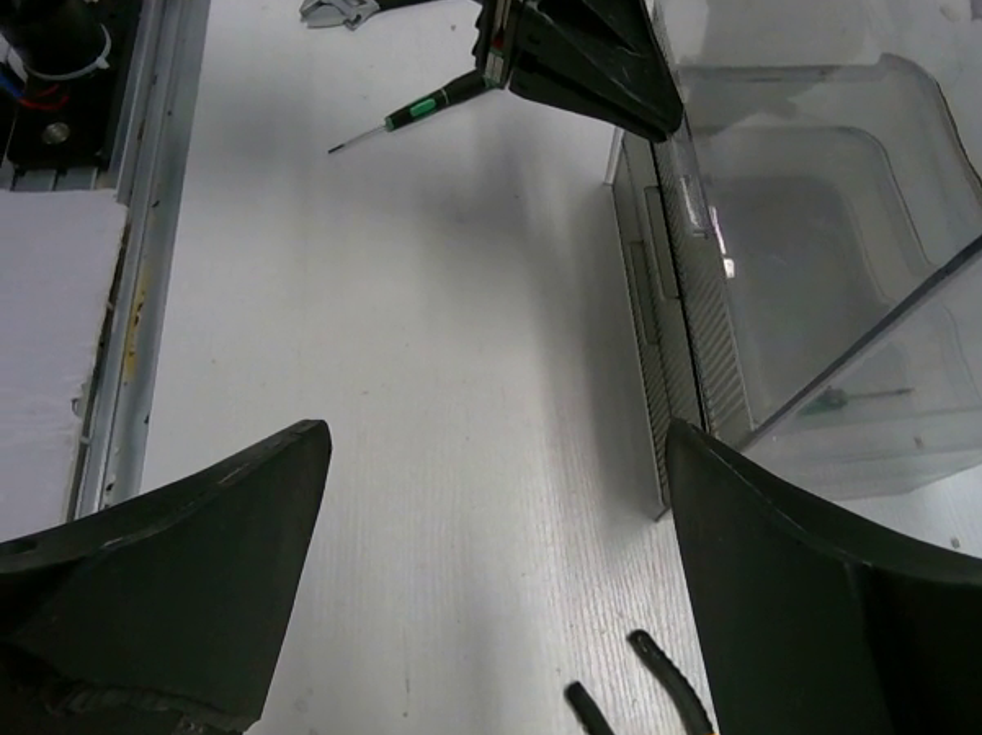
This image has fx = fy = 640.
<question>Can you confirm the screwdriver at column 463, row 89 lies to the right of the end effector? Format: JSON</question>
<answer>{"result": false}</answer>
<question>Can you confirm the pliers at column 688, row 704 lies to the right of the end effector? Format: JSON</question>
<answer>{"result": true}</answer>
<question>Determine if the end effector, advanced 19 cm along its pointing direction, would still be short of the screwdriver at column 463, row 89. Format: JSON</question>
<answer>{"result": true}</answer>
